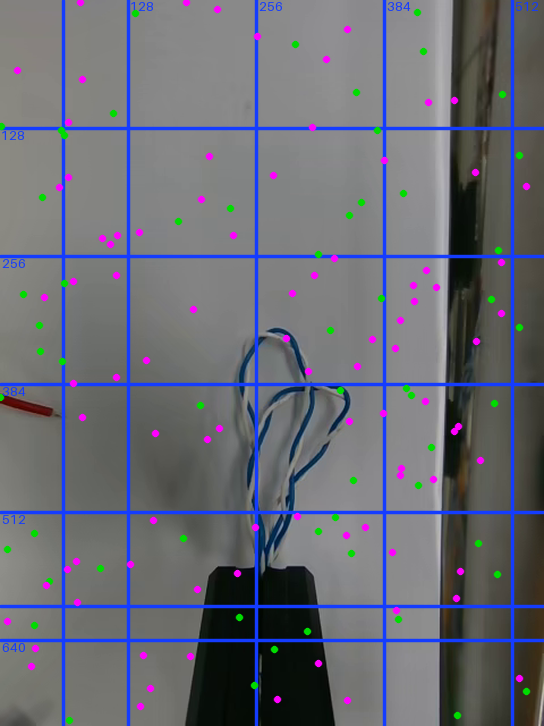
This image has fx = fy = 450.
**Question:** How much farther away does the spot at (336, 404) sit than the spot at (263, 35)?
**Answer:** 0.023 m.

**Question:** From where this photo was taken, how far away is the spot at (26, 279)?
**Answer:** 0.092 m.

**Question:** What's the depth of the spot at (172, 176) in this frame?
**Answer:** 0.090 m.

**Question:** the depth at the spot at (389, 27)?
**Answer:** 0.088 m.

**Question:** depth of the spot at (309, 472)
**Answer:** 0.113 m.

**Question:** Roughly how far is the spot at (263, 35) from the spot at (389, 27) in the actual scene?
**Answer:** 0.026 m.

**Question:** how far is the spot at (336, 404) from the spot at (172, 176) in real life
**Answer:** 0.063 m.

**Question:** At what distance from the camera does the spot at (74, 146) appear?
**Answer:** 0.086 m.

